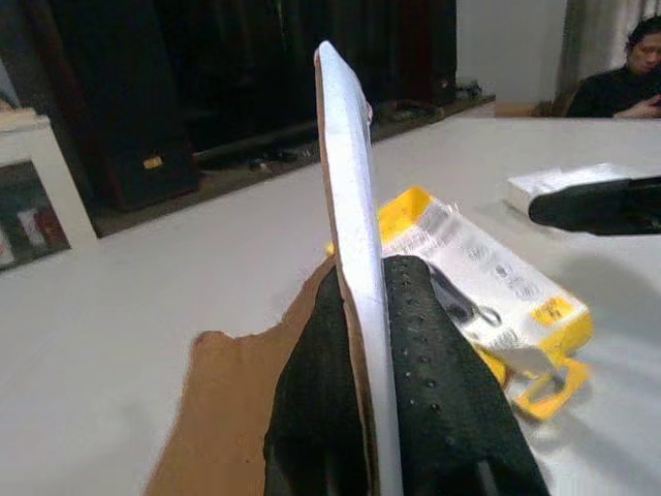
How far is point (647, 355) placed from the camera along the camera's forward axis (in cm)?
26.3

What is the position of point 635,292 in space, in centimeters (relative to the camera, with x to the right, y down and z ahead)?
(24.0, 3.7, 32.3)

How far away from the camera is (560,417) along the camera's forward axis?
0.758ft

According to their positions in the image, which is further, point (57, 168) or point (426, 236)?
point (57, 168)

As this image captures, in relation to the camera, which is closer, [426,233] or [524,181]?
[426,233]

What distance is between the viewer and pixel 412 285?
0.08m

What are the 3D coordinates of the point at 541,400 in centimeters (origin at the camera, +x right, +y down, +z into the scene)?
(11.6, 8.5, 22.7)

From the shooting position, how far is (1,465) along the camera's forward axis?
260mm

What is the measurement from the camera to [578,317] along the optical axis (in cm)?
23.8

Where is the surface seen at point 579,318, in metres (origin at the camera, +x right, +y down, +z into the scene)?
(0.144, 0.042, 0.238)

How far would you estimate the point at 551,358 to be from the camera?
0.23 metres

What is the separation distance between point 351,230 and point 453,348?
0.03 m

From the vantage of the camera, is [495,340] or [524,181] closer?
[495,340]

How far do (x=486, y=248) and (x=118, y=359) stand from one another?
1.003 feet

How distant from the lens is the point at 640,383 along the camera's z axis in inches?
9.61

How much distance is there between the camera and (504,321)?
0.26m

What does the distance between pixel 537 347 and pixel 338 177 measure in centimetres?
19.8

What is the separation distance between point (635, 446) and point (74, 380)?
0.38 m

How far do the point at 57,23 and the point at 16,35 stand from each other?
200 mm

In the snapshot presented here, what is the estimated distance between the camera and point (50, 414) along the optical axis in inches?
11.57

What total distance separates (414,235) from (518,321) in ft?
0.38

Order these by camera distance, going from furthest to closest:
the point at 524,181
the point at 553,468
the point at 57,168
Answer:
the point at 57,168 → the point at 524,181 → the point at 553,468

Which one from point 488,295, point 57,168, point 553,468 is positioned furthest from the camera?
point 57,168
